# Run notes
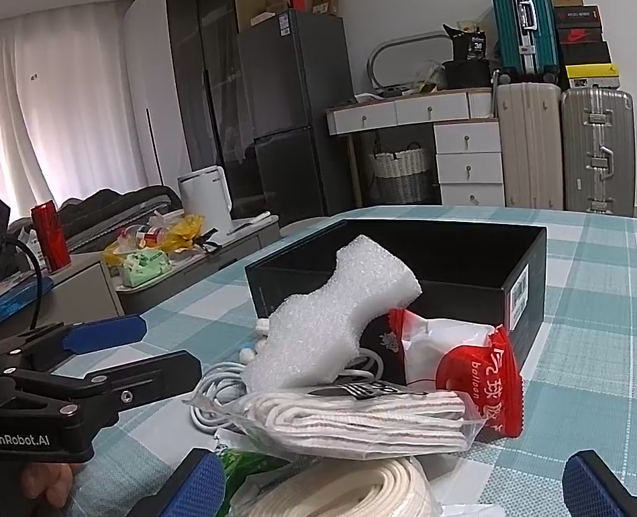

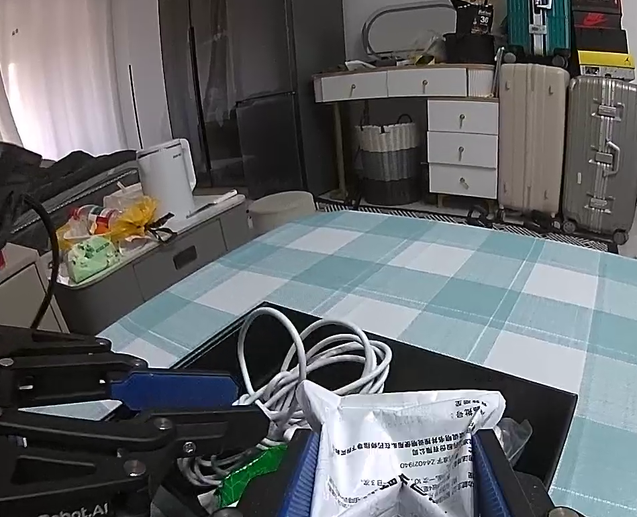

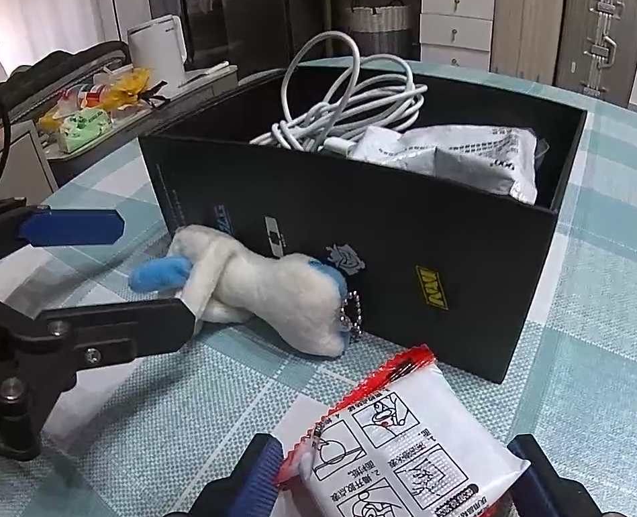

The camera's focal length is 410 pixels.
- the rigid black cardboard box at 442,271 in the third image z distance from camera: 0.12 metres
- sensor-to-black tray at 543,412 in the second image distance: 0.14 metres
